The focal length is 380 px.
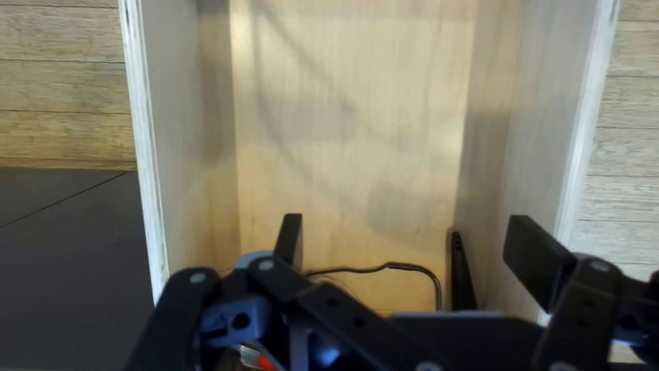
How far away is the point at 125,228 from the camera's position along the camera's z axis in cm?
72.8

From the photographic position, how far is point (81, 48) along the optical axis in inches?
43.20

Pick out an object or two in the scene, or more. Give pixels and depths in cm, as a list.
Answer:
- black tapered handle (462, 280): 31.6 cm

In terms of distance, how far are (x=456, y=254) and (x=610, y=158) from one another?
989mm

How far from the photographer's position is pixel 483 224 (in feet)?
1.04

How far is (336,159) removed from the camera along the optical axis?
0.30 m

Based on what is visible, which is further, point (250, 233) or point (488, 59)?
point (250, 233)

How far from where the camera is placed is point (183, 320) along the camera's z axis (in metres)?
0.09

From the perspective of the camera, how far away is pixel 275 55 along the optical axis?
28.6cm

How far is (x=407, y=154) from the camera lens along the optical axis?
0.30 metres

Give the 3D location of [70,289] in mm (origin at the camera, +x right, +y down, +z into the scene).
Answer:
(-356, 140, 515)

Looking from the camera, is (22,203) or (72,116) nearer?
(22,203)

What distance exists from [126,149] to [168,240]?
1088 mm

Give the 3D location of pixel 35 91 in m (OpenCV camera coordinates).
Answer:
(-0.893, -0.288, 1.142)

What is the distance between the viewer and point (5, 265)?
570 millimetres

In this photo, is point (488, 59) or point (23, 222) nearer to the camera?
point (488, 59)

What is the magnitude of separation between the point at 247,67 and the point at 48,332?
38.9 cm

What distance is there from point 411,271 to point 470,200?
80 millimetres
